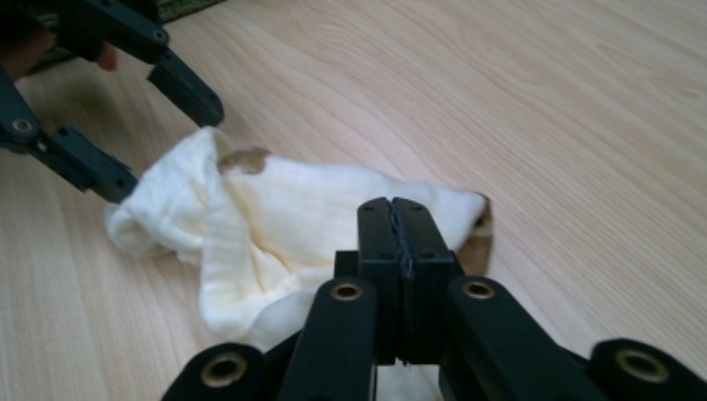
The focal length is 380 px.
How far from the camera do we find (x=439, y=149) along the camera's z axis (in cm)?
20.9

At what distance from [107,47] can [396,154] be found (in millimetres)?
168

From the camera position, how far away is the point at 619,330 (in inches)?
6.02

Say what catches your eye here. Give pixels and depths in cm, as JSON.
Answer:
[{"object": "brown stain", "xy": [251, 163], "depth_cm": 15.2}]

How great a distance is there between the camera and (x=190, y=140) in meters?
0.159

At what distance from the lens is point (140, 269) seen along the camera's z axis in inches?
6.95

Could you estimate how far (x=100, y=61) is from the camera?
8.39 inches

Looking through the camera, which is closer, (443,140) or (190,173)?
(190,173)

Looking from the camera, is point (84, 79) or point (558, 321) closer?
point (558, 321)

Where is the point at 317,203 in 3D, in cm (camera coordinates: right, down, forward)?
(-1.4, 0.1, 14.4)

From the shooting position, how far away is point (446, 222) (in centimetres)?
13.7

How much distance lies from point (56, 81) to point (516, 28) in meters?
0.318

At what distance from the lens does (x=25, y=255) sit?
18.3 centimetres

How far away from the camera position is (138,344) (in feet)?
0.517

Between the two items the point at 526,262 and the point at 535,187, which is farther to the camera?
the point at 535,187

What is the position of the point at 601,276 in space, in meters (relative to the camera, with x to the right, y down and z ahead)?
(0.110, 0.034, 0.166)

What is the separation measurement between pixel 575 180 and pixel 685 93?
0.106 meters

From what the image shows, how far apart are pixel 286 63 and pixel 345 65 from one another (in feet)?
0.132
